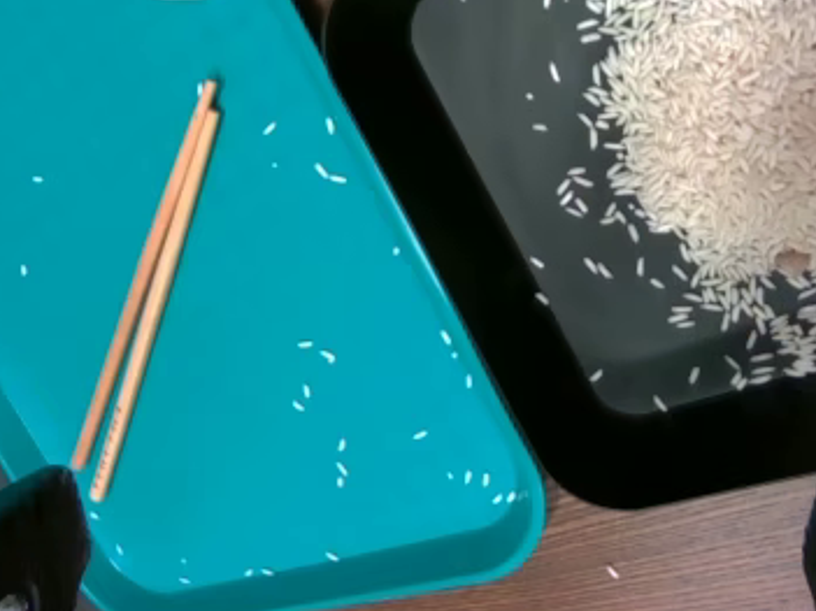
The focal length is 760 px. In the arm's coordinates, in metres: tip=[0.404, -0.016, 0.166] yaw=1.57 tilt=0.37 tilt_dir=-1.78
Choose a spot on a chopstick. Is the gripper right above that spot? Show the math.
Chopstick: at (208, 89)
Where the gripper would land: (632, 175)
Error right in the image ≈ -0.162 m
Error up in the image ≈ 0.018 m
Image right, in the arm's axes = (cos(yaw), sin(yaw)) = (cos(1.57), sin(1.57)) = (0.001, 1.000)
Image up, in the arm's axes = (-sin(yaw), cos(yaw)) = (-1.000, 0.001)
Move = error right * image right + error up * image up = -0.162 * (0.001, 1.000) + 0.018 * (-1.000, 0.001) = (-0.018, -0.162) m
Target = tip + move = (0.404, -0.016) + (-0.018, -0.162) = (0.386, -0.178) m
Distance to move = sqrt((-0.018)^2 + (-0.162)^2) = 0.163 m
Lined up (within 0.02 m)? 0.163 >= 0.02, so no
